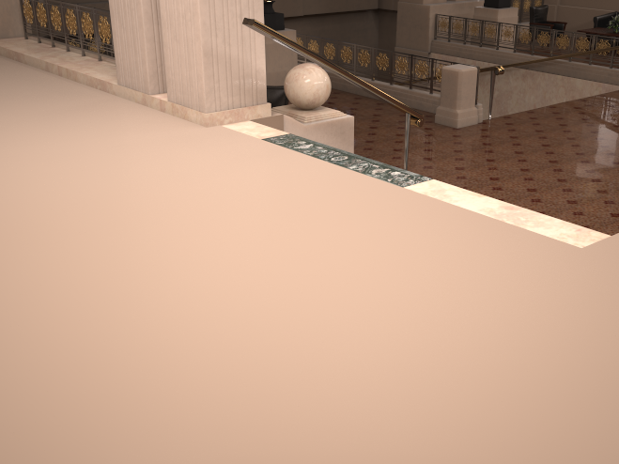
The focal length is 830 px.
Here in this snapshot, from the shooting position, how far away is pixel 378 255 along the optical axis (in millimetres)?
4930

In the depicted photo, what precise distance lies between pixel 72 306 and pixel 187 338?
0.73 meters

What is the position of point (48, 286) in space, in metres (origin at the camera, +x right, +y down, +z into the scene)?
(-1.41, 0.30, 4.56)

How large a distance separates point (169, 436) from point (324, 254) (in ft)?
6.44

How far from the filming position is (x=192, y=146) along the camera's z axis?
7266mm

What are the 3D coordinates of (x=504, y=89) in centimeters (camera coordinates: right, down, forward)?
(396, -287, 1682)

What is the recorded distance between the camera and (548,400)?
340cm

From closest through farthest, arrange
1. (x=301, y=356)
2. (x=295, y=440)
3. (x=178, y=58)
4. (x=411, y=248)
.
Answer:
(x=295, y=440) < (x=301, y=356) < (x=411, y=248) < (x=178, y=58)

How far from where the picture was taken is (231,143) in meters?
7.35

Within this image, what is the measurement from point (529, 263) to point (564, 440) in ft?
5.87

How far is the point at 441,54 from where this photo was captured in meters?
18.0

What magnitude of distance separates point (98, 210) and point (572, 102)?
982 centimetres

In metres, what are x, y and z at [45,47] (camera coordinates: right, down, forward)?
(-3.50, -2.44, 11.50)

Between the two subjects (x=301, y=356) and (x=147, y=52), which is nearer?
(x=301, y=356)

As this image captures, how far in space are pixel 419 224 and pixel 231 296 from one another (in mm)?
1569

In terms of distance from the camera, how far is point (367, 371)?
144 inches

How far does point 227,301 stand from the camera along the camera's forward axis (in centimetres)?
436

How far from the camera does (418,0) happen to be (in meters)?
18.2

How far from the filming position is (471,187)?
9310 mm

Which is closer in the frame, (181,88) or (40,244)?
(40,244)

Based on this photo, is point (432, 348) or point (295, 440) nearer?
point (295, 440)

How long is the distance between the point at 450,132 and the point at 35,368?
28.7 ft

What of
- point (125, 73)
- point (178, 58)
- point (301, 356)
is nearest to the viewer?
point (301, 356)
